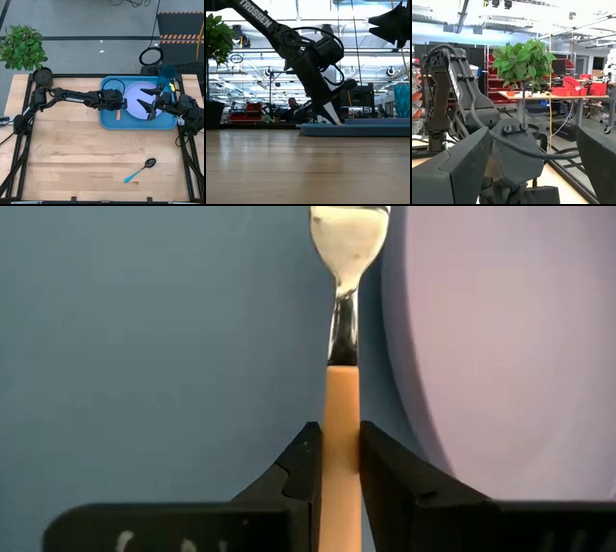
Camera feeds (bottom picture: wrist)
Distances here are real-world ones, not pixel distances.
From pixel <394, 519> to pixel <203, 289> it is 9.0 centimetres.
From pixel <169, 302> to the fork @ <342, 445> it is 7.1 centimetres.
From pixel <112, 479> to pixel <395, 247> it is 12.1 centimetres.
From pixel <192, 277> to pixel <115, 450> it is 6.0 centimetres.
The fork @ <342, 445> has a depth from the camera of 9.4 centimetres.
Seen from the camera, pixel <395, 247> lies at a depth of 11.2 centimetres.
